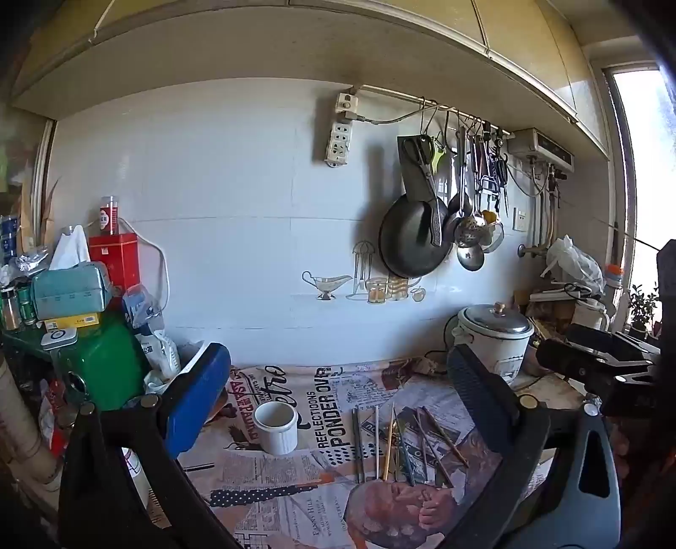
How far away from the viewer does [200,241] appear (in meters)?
0.572

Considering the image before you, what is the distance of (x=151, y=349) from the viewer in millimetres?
434

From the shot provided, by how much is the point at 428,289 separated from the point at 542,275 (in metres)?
0.466

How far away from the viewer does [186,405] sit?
7.0 centimetres

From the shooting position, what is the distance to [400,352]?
777mm

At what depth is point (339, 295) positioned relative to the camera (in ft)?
2.261

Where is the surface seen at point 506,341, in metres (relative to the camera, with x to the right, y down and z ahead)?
(0.448, 0.185, 0.570)

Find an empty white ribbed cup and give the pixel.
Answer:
(277, 427)

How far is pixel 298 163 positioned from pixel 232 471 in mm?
698

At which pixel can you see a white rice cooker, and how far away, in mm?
[494,333], 585 mm

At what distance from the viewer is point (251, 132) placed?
545 millimetres

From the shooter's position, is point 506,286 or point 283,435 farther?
point 506,286

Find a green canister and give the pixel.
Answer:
[101,359]

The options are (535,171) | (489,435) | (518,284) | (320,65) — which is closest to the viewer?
(489,435)

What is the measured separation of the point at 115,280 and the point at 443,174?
0.921 metres

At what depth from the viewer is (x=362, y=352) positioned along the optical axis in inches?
29.27

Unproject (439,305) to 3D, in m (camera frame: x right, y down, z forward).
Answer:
(0.320, 0.106, 0.776)

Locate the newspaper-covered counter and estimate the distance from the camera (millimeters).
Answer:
(295, 477), 373 millimeters

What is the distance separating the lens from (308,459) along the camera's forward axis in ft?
1.389

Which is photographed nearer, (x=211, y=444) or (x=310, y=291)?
(x=211, y=444)

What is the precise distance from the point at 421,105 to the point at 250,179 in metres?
0.492
